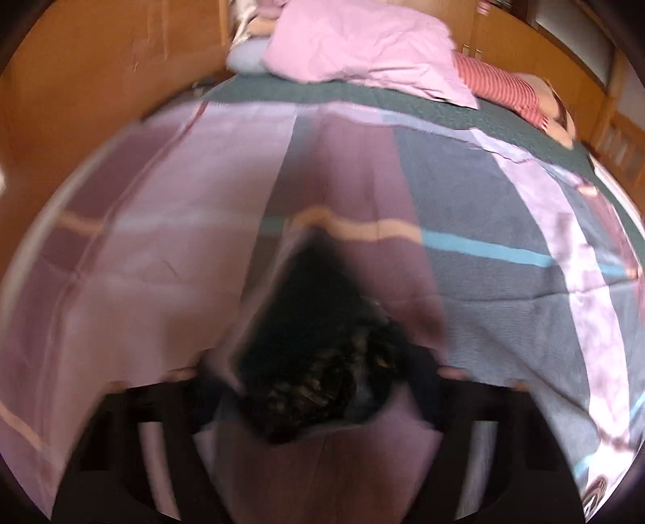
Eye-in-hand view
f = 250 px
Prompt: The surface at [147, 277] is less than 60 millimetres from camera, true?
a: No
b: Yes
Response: a

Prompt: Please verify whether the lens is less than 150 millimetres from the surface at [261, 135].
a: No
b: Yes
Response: a

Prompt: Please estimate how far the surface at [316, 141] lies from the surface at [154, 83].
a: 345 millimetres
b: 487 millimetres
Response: a

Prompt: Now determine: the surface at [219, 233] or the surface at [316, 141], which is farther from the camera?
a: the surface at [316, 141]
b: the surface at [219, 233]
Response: a

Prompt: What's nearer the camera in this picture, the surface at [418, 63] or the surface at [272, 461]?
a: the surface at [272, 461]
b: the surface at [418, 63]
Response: a

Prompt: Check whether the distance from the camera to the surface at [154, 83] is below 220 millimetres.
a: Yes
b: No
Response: b

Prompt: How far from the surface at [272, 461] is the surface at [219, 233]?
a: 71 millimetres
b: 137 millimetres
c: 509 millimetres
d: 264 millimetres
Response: b

